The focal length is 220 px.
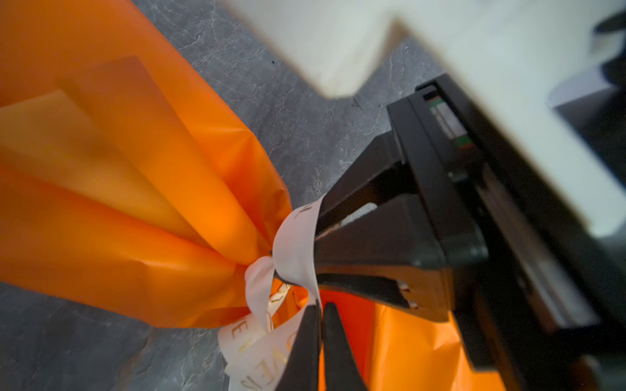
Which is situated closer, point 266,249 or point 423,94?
point 423,94

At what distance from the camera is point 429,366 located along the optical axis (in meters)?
0.121

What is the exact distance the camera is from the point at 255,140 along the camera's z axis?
13.6 centimetres

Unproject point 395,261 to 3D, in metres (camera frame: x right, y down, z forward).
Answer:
(0.022, 0.018, 0.062)

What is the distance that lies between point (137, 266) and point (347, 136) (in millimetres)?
220

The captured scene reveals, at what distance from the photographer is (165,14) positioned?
8.28 inches

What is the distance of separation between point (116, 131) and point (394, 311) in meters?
0.151

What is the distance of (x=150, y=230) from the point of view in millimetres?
98

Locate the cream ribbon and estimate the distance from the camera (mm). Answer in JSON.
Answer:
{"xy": [295, 243], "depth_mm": 97}

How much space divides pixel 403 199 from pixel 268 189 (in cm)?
8.7

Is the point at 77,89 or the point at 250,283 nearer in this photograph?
the point at 77,89

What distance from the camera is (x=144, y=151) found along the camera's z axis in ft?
0.251

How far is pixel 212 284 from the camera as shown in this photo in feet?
0.363

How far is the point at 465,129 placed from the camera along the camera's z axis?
0.074 meters

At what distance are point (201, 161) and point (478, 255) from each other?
0.339 feet

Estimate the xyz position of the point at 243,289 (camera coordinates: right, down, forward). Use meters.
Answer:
(-0.040, 0.050, 0.122)

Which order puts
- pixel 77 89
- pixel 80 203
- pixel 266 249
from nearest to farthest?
pixel 77 89, pixel 80 203, pixel 266 249

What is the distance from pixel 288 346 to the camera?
3.83 inches
